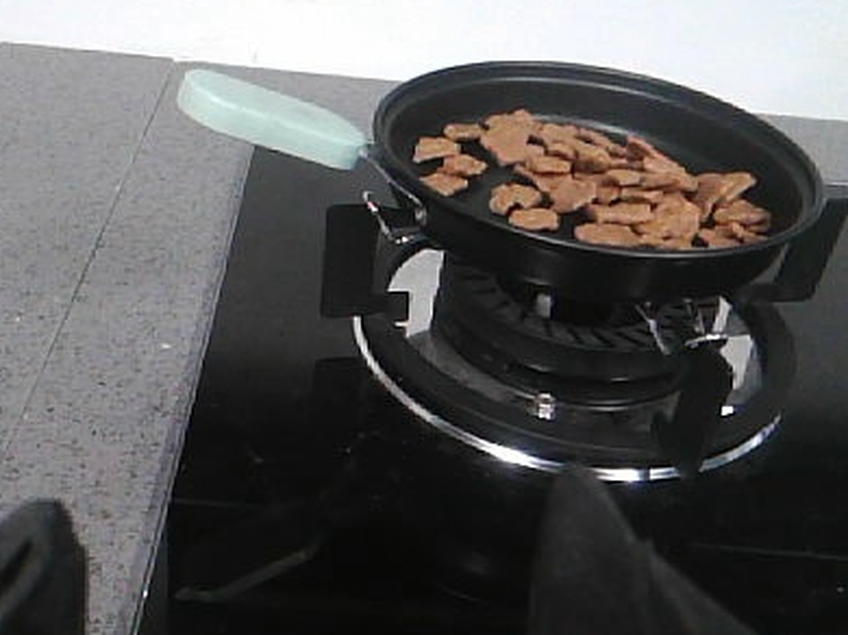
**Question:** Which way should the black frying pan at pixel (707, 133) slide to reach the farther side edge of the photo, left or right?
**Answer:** left

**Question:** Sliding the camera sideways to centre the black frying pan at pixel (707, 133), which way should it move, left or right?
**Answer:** right

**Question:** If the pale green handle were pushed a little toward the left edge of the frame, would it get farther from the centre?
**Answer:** yes

